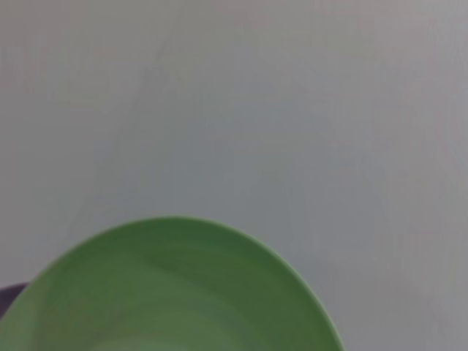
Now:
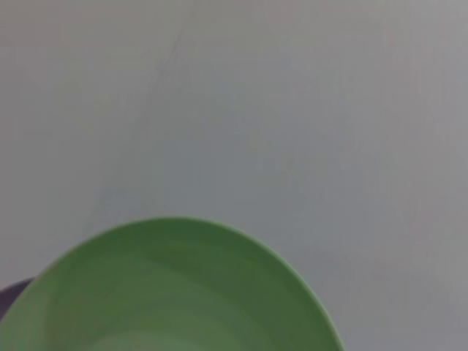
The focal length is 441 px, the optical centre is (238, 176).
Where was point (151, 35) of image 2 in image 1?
[135, 43]
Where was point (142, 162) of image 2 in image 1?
[125, 170]
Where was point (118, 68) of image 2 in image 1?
[102, 75]
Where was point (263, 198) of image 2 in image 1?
[246, 207]
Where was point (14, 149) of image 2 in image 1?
out of view
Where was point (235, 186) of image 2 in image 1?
[217, 194]
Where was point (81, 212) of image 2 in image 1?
[62, 219]
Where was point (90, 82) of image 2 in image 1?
[73, 89]
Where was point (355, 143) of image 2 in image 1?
[336, 153]
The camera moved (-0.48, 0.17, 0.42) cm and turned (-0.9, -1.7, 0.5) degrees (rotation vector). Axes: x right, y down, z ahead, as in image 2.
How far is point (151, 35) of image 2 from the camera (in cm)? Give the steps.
Match in image 1: (135, 43)
Lens distortion: small
Without the rotation = (135, 43) rotated by (0.9, 1.7, -0.5) degrees = (147, 37)
Shift in x = 147 − 151 = -4 px, too small to triangulate
Depth by eye ≈ 66.7 cm
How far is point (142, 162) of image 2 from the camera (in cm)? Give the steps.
Match in image 1: (125, 170)
Lens distortion: small
Without the rotation = (125, 170) rotated by (0.9, 1.7, -0.5) degrees = (139, 164)
Shift in x = 139 − 142 = -3 px, too small to triangulate
Depth by eye ≈ 61.9 cm
